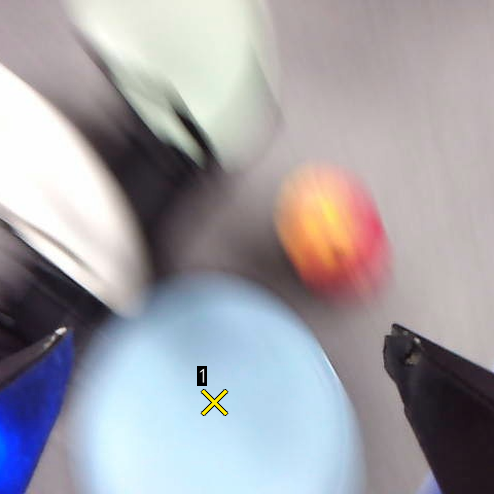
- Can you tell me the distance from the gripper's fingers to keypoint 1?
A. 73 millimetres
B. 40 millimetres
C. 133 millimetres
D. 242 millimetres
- D
